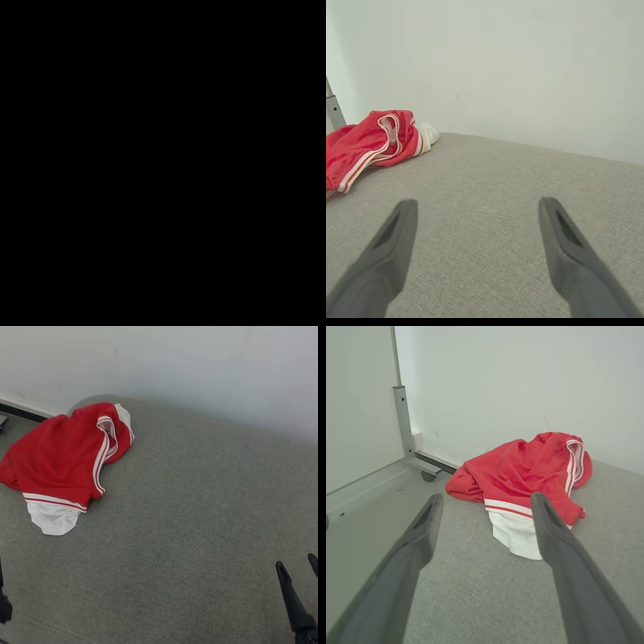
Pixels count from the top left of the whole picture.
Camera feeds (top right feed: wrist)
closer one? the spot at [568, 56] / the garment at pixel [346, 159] The garment at pixel [346, 159]
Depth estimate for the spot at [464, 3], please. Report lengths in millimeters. 673 mm
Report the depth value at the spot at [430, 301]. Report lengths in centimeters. 22 cm
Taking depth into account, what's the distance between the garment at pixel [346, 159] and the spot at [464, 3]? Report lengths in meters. 0.42 m
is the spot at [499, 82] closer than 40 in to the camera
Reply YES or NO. YES
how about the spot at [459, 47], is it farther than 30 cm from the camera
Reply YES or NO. YES
